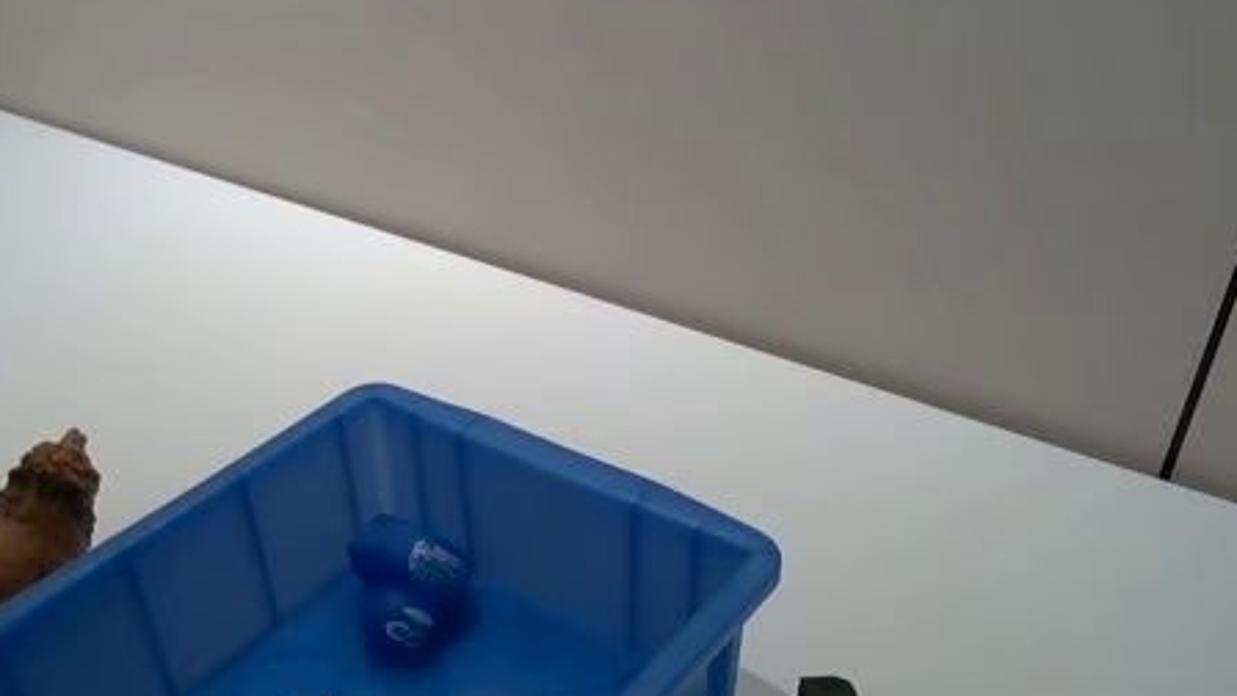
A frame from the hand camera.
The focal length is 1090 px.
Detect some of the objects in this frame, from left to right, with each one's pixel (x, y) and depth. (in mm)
1. blue can: [390, 551], 386 mm
2. blue can: [398, 622], 379 mm

